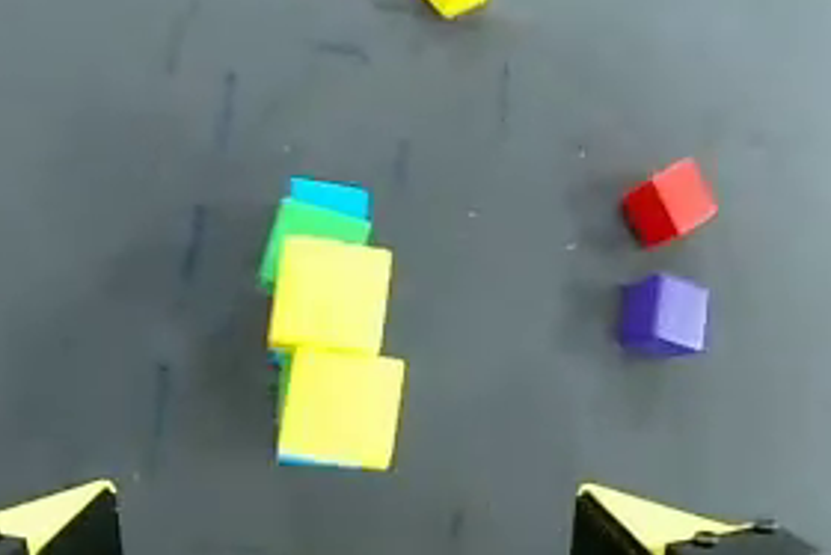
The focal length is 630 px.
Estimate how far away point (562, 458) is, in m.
0.261
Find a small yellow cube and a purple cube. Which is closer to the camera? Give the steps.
Small yellow cube: at (345, 399), depth ~ 17.0 cm
Purple cube: at (666, 310), depth ~ 25.1 cm
Comparison: 17.0 < 25.1
Answer: small yellow cube
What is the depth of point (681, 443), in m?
0.269
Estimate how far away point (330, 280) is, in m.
0.175
